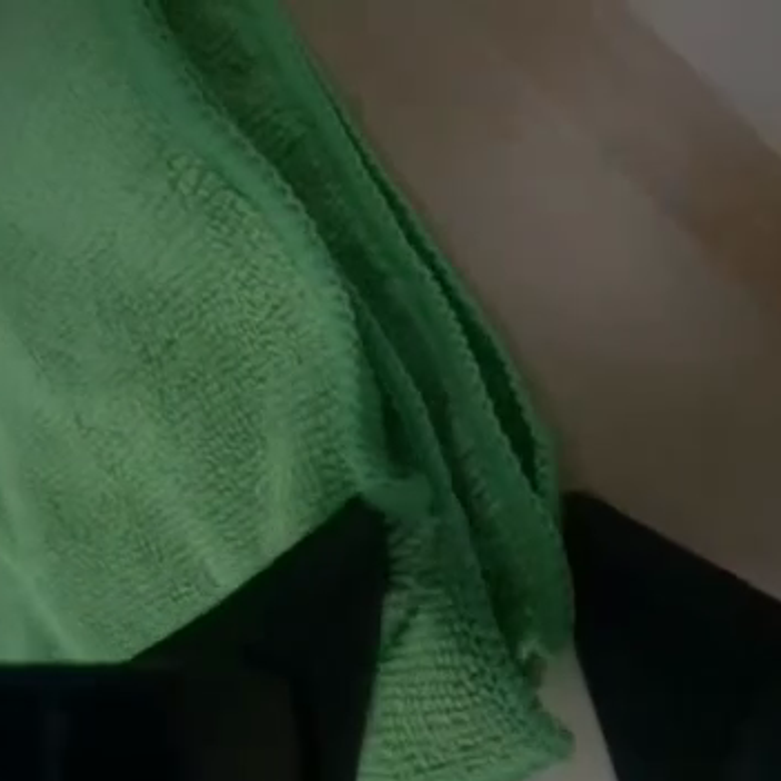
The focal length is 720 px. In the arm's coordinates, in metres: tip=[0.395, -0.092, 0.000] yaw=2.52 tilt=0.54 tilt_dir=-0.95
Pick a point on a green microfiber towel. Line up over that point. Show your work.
Green microfiber towel: pixel (112, 341)
Going straight down, the gripper lands at: (488, 533)
Error right in the picture ~ -0.061 m
Error up in the picture ~ 0.028 m
Picture right, in the arm's axes = (cos(yaw), sin(yaw)) = (cos(2.52), sin(2.52)) = (-0.813, 0.582)
Picture up, in the arm's axes = (-sin(yaw), cos(yaw)) = (-0.582, -0.813)
Move = error right * picture right + error up * picture up = -0.061 * (-0.813, 0.582) + 0.028 * (-0.582, -0.813) = (0.033, -0.058) m
Goal = tip + move = (0.395, -0.092) + (0.033, -0.058) = (0.428, -0.150) m
Distance to move = sqrt(0.033**2 + (-0.058)**2) = 0.067 m
Lined up already (within 0.02 m)? 0.067 >= 0.02, so no
